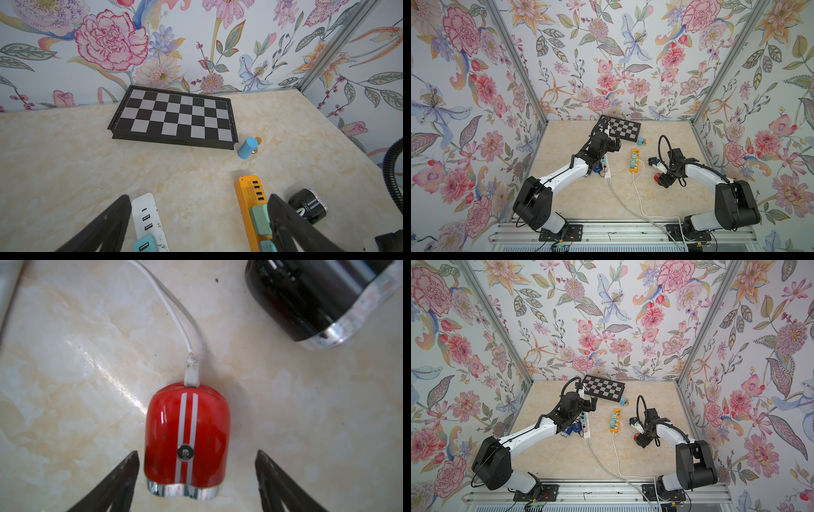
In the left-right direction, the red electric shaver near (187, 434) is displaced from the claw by 0.2 inches to the left.
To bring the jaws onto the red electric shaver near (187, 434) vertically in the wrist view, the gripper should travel 1.1 inches up.
